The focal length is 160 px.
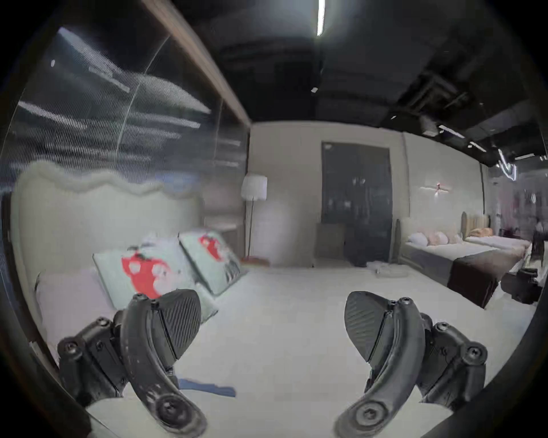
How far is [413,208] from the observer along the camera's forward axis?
8.227 ft

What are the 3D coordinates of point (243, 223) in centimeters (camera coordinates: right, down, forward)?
(-55.4, 7.7, 284.4)

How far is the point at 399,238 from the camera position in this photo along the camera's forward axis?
2468 millimetres

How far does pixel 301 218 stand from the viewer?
9.329 feet

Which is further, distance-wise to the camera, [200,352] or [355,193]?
[355,193]

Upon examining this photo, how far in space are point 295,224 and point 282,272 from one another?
67.35 inches

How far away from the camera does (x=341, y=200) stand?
2.755 metres

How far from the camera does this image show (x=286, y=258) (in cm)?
287.1

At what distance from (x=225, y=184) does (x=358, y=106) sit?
8.320 feet

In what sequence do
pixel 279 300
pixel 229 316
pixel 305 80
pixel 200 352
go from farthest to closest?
pixel 305 80, pixel 279 300, pixel 229 316, pixel 200 352

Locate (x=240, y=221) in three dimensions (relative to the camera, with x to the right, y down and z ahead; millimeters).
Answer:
(-580, 49, 2701)

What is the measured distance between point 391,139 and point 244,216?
341.9cm

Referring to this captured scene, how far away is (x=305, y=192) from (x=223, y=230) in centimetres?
157.0

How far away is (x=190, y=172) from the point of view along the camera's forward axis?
1.356m

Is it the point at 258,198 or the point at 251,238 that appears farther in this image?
the point at 251,238

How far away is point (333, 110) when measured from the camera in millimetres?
2362

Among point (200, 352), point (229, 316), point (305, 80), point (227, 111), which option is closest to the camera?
point (200, 352)

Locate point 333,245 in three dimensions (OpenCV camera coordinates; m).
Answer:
(0.736, 0.339, 1.926)

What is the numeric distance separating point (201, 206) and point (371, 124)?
337.4cm

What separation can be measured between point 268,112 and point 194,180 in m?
2.420

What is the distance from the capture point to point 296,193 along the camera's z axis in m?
2.853

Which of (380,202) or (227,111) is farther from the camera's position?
(380,202)

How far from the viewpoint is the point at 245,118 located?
8.430ft
